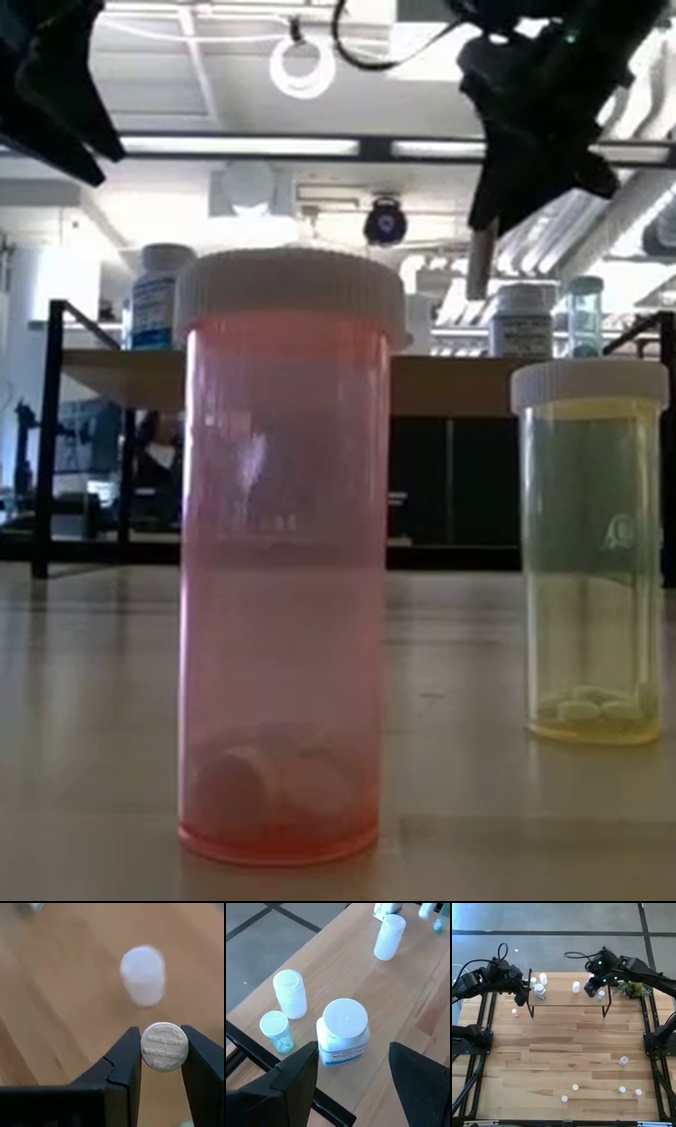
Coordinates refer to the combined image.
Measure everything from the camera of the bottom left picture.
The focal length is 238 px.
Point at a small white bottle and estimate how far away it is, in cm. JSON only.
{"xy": [143, 973], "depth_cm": 16.9}
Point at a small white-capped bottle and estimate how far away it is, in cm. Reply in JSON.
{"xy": [164, 1046], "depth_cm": 9.1}
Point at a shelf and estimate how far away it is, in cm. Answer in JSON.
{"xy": [83, 958], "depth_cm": 24.3}
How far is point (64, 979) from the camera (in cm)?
23.9
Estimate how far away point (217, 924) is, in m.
0.241
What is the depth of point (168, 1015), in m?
0.220
